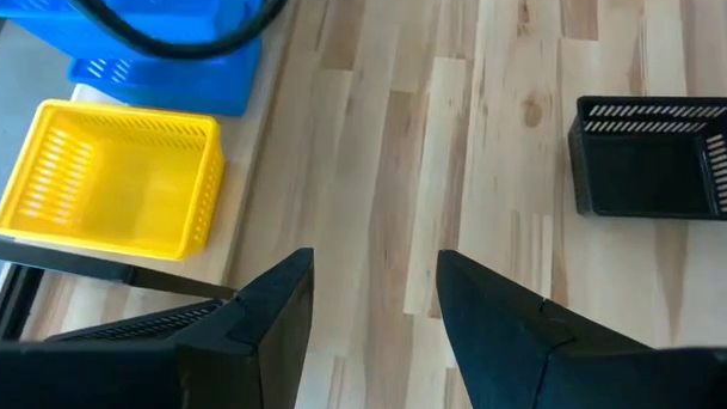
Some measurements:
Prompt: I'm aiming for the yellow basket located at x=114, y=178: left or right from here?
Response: Left.

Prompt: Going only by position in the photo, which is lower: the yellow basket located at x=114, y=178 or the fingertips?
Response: The fingertips.

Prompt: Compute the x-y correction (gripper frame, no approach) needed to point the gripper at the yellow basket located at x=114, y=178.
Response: Left 237 mm; down 51 mm.

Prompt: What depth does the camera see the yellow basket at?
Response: 371 mm.

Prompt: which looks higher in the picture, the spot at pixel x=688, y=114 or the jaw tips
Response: The spot at pixel x=688, y=114.

